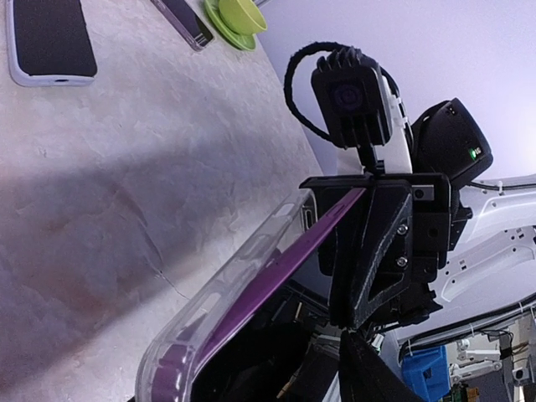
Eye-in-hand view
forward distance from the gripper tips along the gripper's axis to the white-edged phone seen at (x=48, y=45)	12 cm.
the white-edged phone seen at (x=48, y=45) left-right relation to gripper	Left.
